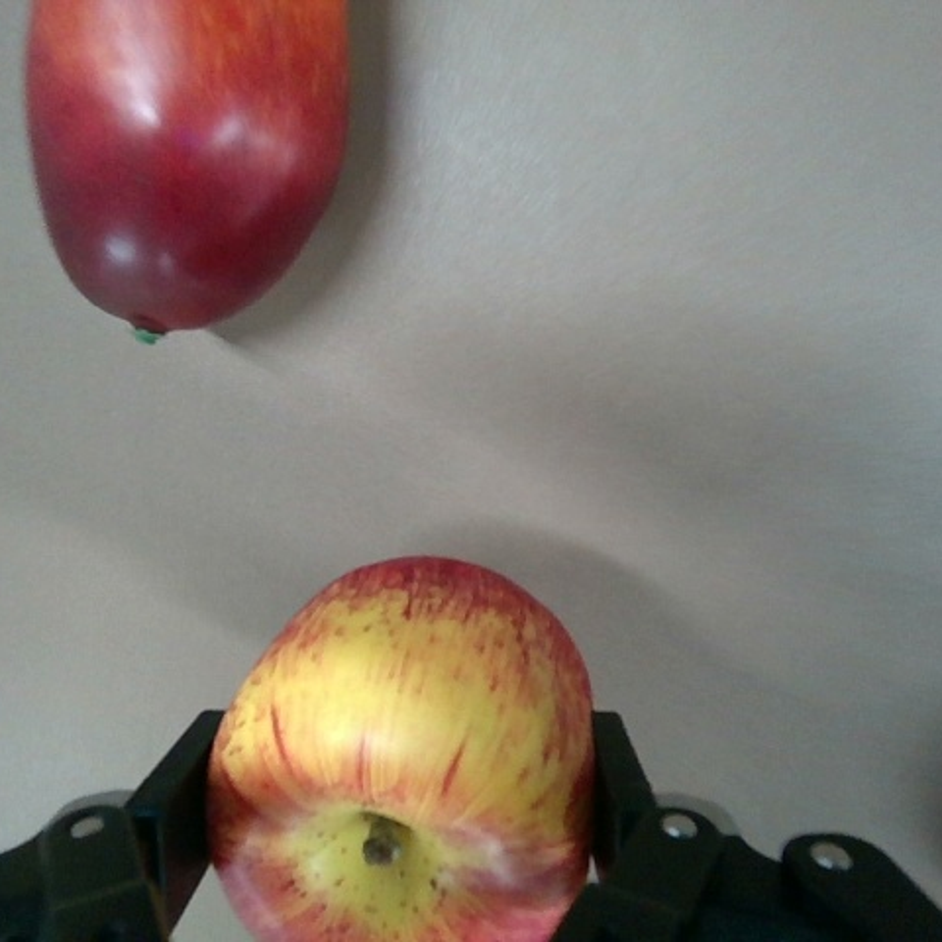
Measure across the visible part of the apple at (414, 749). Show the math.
Actual size ≈ 6.5 cm
Opposite edges: (212, 749), (591, 749)
Size in pixels = 591 - 212 = 379 px
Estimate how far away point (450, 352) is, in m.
0.20
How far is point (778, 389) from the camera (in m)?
0.19
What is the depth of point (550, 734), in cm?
12.4
